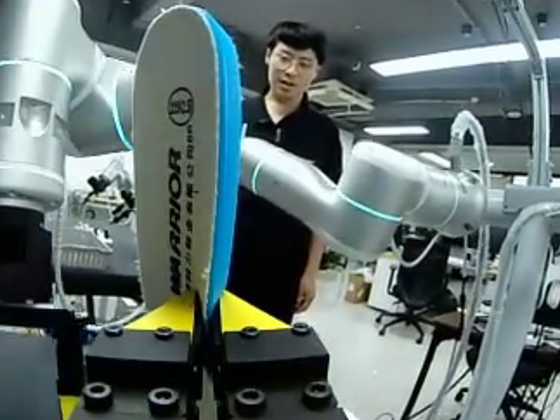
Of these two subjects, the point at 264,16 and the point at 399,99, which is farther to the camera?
the point at 399,99

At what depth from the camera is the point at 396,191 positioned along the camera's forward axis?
0.543 meters

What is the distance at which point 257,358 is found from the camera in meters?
0.081

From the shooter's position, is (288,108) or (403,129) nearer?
(288,108)

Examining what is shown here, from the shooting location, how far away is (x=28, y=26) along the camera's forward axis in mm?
244

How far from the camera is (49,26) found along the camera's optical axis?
0.851 feet

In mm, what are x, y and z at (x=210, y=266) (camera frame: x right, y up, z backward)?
(-20, -17, -107)

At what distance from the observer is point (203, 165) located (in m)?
0.103

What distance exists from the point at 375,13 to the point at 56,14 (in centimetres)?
447.7

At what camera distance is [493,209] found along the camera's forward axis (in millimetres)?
805

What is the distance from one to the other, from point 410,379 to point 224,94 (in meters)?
2.868

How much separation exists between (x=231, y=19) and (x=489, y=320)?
193.98 inches

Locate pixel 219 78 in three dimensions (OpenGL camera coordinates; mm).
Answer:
(-16, 37, -97)

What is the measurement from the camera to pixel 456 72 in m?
4.464

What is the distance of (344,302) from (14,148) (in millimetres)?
4377

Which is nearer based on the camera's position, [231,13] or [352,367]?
[352,367]

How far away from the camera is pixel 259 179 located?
67.6 centimetres
